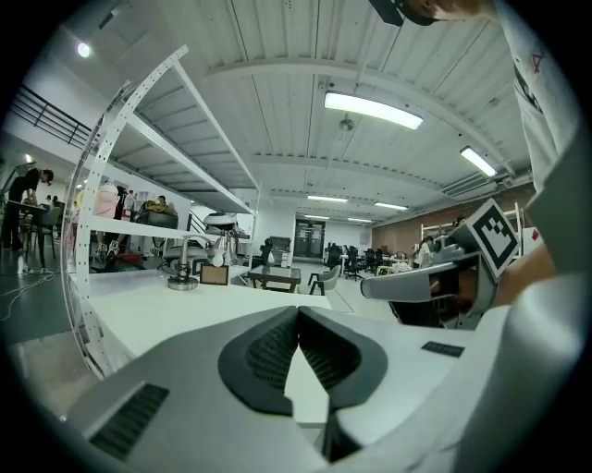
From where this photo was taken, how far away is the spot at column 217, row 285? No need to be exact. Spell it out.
Sixty-six centimetres
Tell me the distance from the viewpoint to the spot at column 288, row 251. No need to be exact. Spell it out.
Four hundred fifty-nine centimetres
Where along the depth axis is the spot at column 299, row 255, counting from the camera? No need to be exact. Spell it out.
Four hundred sixty-eight centimetres
